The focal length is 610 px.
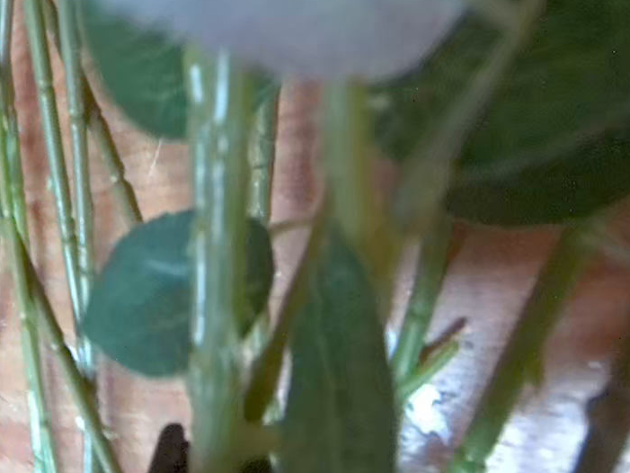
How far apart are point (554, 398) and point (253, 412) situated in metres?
0.06

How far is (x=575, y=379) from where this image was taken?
11.6cm

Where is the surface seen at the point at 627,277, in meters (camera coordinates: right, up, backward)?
(0.047, -0.005, -0.107)

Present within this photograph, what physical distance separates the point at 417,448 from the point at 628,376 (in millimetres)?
41

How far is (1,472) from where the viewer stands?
0.688 feet

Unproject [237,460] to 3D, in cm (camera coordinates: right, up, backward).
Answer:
(-1.0, -2.4, -7.8)

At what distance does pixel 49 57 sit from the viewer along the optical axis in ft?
0.47

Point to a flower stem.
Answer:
[217,238]

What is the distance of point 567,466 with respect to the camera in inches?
4.78

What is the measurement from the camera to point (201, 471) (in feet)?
0.25

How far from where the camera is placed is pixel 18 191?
6.37 inches

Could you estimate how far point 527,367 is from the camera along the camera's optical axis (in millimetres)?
119

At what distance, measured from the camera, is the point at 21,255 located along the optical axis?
0.17 meters
